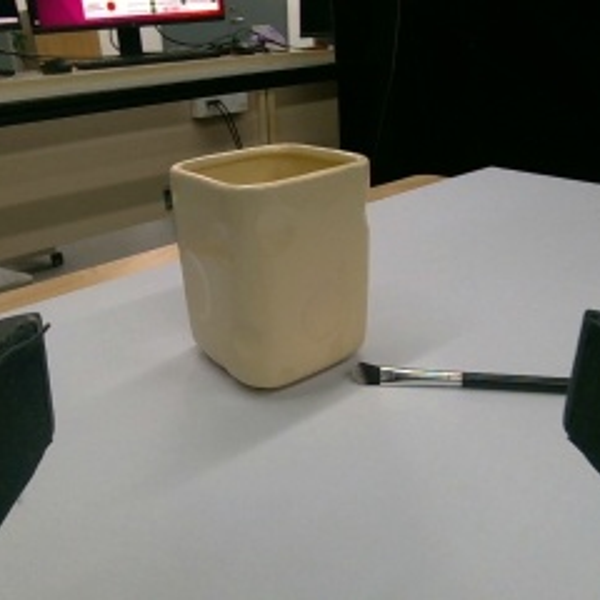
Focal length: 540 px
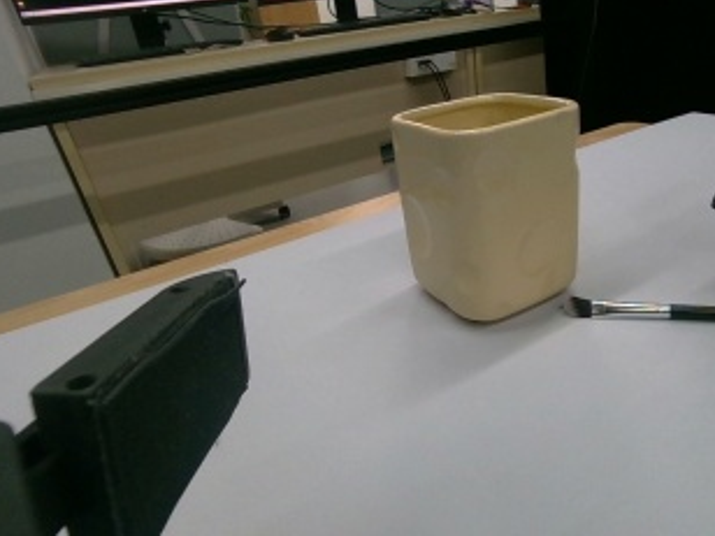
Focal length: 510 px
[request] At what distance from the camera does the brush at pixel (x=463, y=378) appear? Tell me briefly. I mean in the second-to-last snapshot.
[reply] The camera is 10.7 inches from the brush at pixel (x=463, y=378).
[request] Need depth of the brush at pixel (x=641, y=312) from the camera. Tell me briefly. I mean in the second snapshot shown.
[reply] About 10.8 inches.
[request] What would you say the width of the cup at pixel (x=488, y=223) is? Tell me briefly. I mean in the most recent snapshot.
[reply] It measures about 3.8 inches.
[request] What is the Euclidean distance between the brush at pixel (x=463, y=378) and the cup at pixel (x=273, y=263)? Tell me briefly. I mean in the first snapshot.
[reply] It comes to 4.5 inches.
